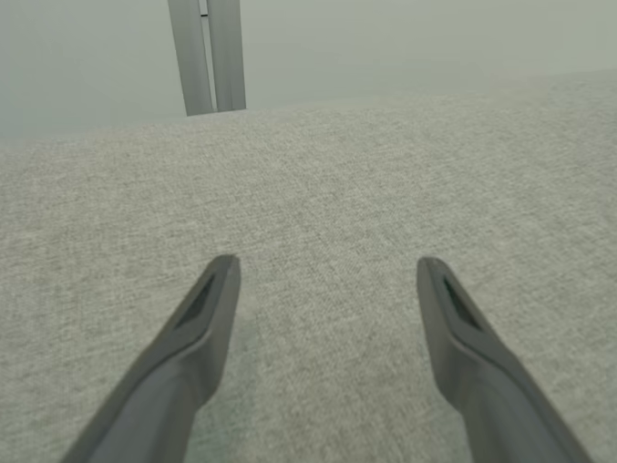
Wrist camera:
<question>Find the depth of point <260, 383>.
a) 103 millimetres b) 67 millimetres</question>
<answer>a</answer>
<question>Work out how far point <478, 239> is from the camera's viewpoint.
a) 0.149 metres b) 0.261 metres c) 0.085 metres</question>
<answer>a</answer>
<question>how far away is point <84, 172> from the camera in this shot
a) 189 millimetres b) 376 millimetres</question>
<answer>a</answer>
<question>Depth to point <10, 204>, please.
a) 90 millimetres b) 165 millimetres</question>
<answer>b</answer>
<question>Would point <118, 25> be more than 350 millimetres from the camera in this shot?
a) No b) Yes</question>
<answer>b</answer>
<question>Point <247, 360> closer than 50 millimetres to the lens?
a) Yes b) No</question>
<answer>b</answer>
